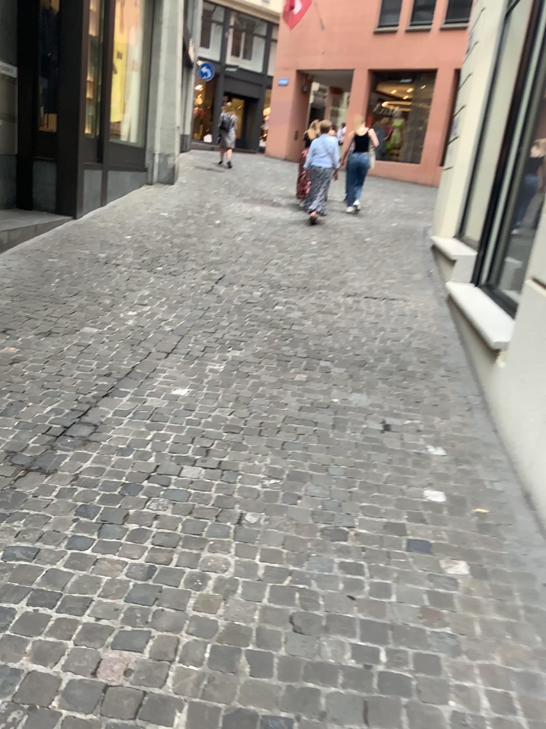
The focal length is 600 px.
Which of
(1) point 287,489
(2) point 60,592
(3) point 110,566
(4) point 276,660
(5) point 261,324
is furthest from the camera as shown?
(5) point 261,324

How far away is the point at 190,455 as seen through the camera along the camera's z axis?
2852mm

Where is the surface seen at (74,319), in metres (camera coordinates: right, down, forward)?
(-1.47, -0.28, 4.47)

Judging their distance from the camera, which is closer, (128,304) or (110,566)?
(110,566)

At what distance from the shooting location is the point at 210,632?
1.80 metres

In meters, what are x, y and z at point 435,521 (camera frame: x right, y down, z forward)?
(0.68, 0.69, 2.51)

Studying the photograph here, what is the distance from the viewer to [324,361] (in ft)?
14.0

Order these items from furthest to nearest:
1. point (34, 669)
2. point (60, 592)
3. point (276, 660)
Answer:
point (60, 592)
point (276, 660)
point (34, 669)

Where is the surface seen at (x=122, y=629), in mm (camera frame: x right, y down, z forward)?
(-441, 803, 1776)

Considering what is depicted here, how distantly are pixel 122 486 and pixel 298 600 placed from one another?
94 cm

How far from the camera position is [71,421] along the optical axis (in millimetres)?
3062

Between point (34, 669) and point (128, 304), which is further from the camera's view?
point (128, 304)

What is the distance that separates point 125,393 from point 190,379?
0.46 meters

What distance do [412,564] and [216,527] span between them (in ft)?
2.46

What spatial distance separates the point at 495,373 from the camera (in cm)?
370

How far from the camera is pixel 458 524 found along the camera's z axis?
2.50 meters

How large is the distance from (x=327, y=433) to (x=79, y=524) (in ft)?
4.71

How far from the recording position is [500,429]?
3.37 meters

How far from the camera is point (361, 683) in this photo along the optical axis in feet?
5.53

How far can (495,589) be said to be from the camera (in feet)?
7.00

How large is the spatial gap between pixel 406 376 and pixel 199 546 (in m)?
2.40

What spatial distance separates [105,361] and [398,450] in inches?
76.3

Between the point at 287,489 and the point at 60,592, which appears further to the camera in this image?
the point at 287,489
